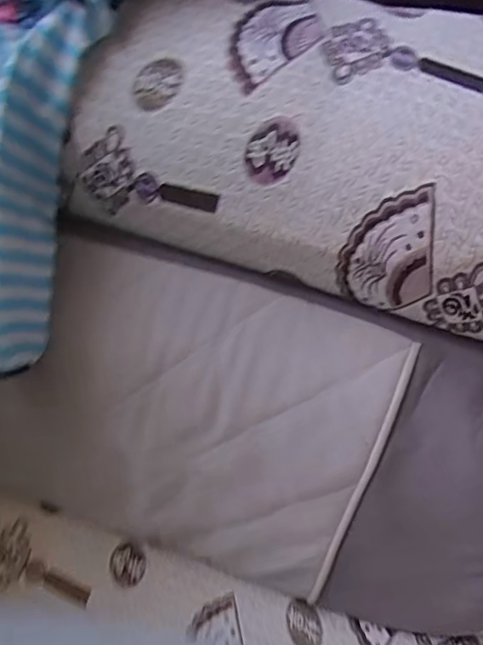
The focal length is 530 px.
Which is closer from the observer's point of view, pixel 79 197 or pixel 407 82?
pixel 407 82

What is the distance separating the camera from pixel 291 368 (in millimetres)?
557

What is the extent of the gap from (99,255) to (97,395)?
15.6 centimetres

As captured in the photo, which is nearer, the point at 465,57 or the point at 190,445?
the point at 465,57

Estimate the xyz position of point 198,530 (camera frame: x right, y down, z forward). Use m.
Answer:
(-0.052, 0.251, 0.624)

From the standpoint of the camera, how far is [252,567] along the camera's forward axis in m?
0.615

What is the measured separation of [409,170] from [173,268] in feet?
0.818

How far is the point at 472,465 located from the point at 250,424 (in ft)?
0.718

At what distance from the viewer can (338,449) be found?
1.808ft

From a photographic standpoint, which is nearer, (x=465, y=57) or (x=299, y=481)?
(x=465, y=57)

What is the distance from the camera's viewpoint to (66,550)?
0.638m

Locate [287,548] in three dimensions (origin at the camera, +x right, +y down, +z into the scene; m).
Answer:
(0.053, 0.258, 0.596)

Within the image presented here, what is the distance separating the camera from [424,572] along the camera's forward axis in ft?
1.822

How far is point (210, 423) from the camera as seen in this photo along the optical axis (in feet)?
1.883

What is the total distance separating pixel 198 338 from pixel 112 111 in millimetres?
239

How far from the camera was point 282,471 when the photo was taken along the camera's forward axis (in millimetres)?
575

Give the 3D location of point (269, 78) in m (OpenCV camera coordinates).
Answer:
(0.025, -0.222, 0.516)

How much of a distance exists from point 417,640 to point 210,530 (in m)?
0.273

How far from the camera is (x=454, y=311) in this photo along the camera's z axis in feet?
1.676

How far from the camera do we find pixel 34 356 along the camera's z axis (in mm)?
560

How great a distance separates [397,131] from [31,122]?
0.342 meters

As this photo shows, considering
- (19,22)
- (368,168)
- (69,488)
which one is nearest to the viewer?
(368,168)

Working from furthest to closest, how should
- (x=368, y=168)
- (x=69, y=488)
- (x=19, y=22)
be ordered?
1. (x=69, y=488)
2. (x=19, y=22)
3. (x=368, y=168)
